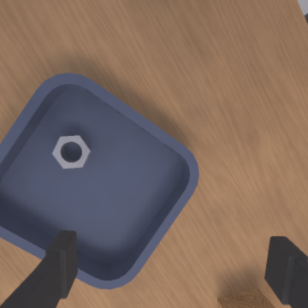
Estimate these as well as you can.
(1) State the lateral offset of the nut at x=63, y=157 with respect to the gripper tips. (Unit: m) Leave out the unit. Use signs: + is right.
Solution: -0.081
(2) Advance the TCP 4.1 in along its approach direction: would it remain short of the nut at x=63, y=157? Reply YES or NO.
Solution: NO
